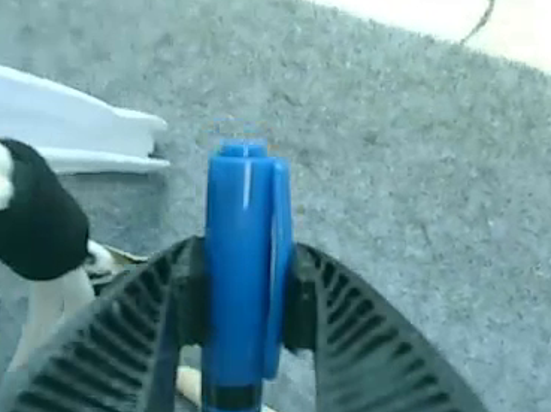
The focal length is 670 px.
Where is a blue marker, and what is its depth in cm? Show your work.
Pixel: (248, 245)
Edges: (210, 316), (279, 317)
Size in pixels = sqrt((279 - 210)**2 + (317 - 316)**2) = 69 px
Actual size ~ 1.2 cm
Depth = focal length * actual size / size in pixels = 670 * 1.2 / 69 = 11.7 cm
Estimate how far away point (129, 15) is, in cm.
31.3
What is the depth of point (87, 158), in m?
0.238
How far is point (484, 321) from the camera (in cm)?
25.6
